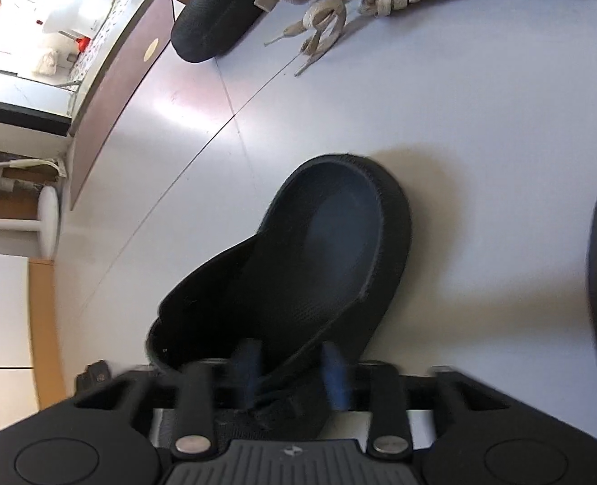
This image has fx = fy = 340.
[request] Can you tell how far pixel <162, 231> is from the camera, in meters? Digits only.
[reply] 0.373
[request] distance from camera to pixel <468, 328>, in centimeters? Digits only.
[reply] 15.7
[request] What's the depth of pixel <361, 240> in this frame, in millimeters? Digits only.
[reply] 175
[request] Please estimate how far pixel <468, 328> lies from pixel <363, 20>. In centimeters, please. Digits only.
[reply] 23.8
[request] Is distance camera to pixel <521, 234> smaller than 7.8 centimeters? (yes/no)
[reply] no
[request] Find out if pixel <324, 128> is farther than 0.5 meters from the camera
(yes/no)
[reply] no
